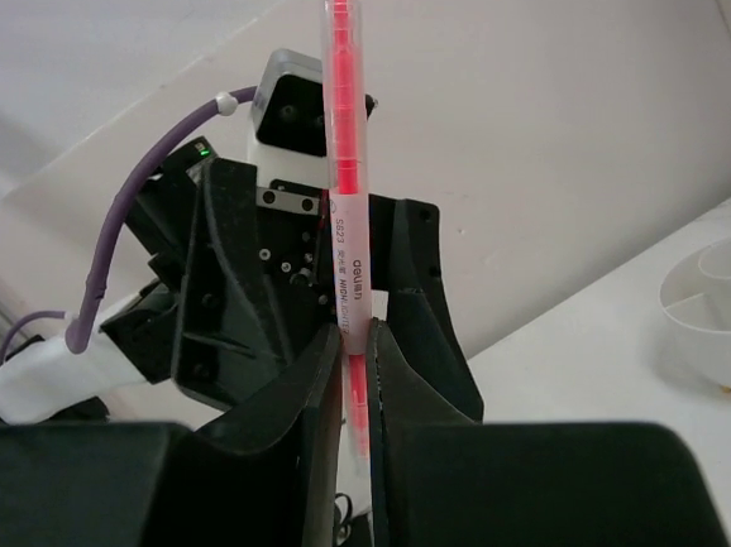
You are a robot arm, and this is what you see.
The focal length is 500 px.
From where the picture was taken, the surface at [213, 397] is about 20 cm away.
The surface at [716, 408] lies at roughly 46 cm from the camera.
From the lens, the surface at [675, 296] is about 49 cm away.
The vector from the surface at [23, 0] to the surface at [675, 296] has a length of 81 cm.
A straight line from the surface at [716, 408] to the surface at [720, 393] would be 2 cm long.
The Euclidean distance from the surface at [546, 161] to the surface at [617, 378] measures 31 cm.
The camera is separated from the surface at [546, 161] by 70 cm.
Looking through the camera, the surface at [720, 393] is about 47 cm away.
